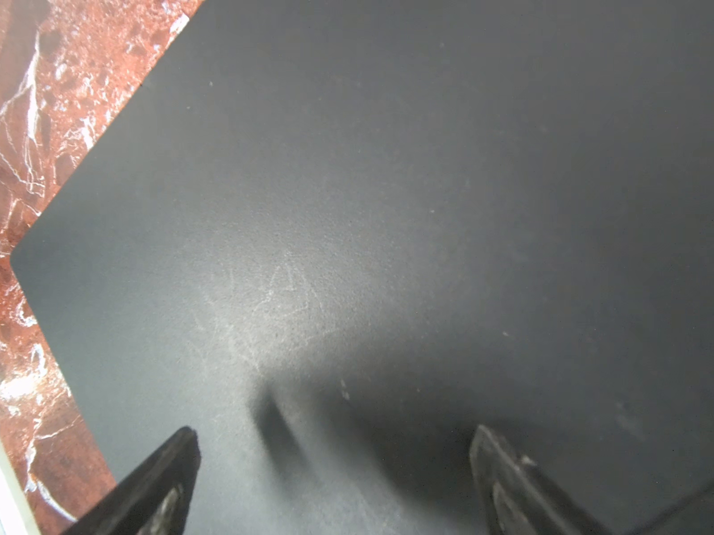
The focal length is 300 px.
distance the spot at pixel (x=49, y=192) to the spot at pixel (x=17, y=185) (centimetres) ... 2.5
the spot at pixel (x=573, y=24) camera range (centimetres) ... 9.9
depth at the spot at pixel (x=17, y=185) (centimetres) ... 14.7
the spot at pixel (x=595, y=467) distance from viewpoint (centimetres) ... 9.2
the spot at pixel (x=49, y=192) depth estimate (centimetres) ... 14.2
